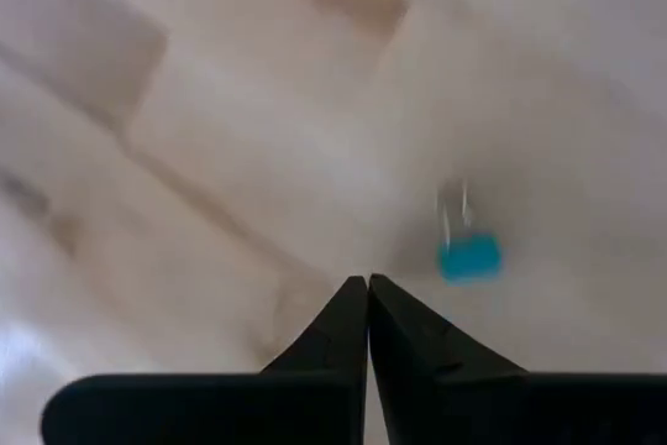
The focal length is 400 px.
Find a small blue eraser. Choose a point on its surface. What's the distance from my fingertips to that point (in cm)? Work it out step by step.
Where the fingertips would meet: at (373, 295), depth: about 11.0 cm
Small blue eraser: at (469, 258), depth: about 11.2 cm
Ahead = object depth - fingertip depth = 11.2 - 11.0 = 0.2 cm
Right of the fingertips: about 2.7 cm
Down from the fingertips: about -1.0 cm
Total distance = sqrt(ahead^2 + right^2 + down^2) = sqrt(0.2^2 + 2.7^2 + (-1.0)^2) = 2.9 cm
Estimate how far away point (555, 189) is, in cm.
10.5
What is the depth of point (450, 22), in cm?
10.8
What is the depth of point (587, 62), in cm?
10.1
